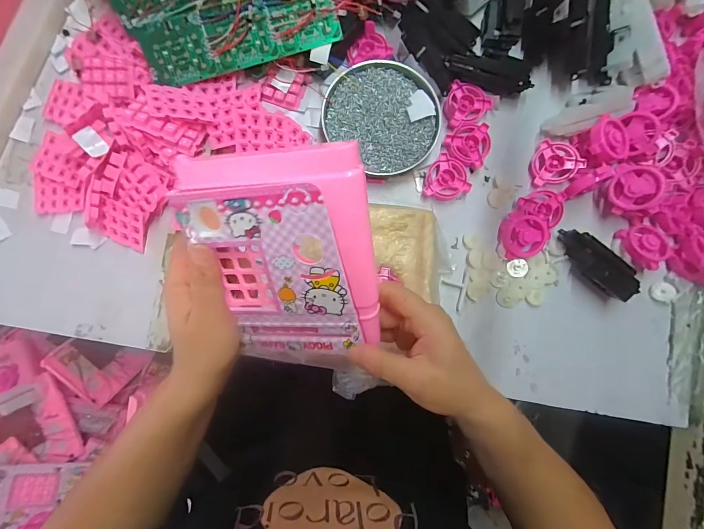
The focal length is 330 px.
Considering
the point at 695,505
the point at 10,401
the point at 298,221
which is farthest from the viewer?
the point at 10,401

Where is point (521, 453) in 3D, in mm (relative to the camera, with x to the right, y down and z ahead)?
(143, 159, 281)

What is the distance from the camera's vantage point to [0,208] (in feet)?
1.29

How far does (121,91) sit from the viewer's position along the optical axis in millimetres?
374

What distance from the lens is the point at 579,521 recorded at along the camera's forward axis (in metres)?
0.29

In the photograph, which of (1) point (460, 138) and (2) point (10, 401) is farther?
(2) point (10, 401)

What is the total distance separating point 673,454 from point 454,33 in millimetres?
585

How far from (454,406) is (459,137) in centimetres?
30.2

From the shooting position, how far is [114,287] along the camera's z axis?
1.269ft

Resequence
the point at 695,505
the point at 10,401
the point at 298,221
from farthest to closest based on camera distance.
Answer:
1. the point at 10,401
2. the point at 695,505
3. the point at 298,221

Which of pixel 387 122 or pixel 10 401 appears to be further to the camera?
pixel 10 401

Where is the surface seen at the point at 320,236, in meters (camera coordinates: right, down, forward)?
(-0.020, -0.018, 0.217)

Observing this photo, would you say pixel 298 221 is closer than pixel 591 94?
Yes

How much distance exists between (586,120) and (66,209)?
619 millimetres

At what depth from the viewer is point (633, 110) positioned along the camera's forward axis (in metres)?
0.39

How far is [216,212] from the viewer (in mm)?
221

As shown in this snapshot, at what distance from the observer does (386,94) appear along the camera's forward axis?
399mm

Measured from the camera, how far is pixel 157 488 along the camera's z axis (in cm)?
26.5

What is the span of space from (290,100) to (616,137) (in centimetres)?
37.8

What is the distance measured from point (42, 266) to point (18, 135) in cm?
16.1

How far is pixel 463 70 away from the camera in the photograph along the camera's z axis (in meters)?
0.40

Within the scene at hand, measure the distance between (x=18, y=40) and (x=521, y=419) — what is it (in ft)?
2.23

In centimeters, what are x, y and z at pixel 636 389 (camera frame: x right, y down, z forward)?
(34.0, 14.9, 39.7)
